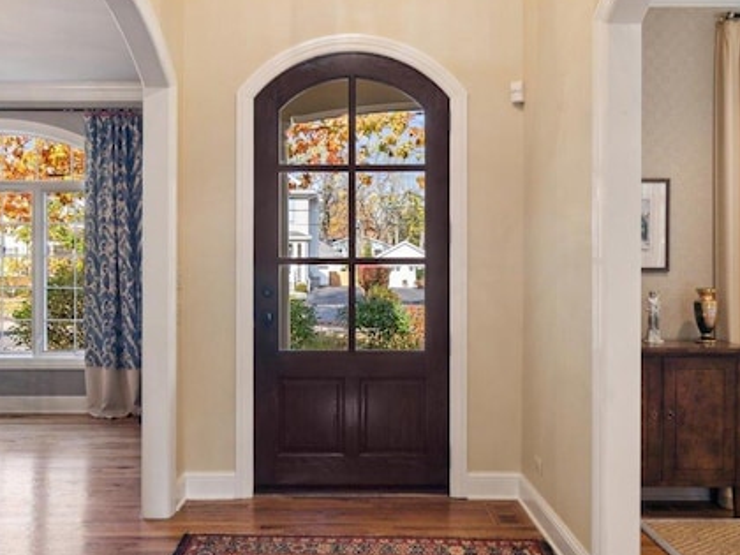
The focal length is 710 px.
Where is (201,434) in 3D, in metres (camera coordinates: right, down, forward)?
(-0.94, 0.87, 3.94)

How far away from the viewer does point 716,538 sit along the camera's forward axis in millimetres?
3529

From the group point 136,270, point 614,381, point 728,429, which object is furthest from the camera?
point 136,270

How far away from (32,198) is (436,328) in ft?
14.7

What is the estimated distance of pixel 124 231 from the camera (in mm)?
6189

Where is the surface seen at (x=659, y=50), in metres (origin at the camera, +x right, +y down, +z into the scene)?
(1.72, -1.35, 4.20)

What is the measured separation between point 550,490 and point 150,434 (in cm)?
201

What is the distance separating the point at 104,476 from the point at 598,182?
11.1 ft

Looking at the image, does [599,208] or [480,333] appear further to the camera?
[480,333]

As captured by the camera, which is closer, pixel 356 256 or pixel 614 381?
pixel 614 381

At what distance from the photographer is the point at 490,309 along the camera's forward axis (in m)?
4.01

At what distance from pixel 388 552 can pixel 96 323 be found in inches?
158

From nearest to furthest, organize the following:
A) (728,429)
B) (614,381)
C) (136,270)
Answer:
(614,381) < (728,429) < (136,270)

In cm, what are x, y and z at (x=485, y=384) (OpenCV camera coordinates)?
(65, 61, 401)

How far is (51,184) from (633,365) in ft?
18.6

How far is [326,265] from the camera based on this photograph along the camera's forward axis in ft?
13.3

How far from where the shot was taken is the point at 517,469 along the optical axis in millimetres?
4014

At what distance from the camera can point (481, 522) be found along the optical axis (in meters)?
3.62

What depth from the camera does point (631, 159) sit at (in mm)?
2683

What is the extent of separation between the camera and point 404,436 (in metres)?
4.04

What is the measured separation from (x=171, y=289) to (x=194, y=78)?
1210 millimetres

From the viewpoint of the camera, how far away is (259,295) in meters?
4.00

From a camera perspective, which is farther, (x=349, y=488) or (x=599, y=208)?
(x=349, y=488)
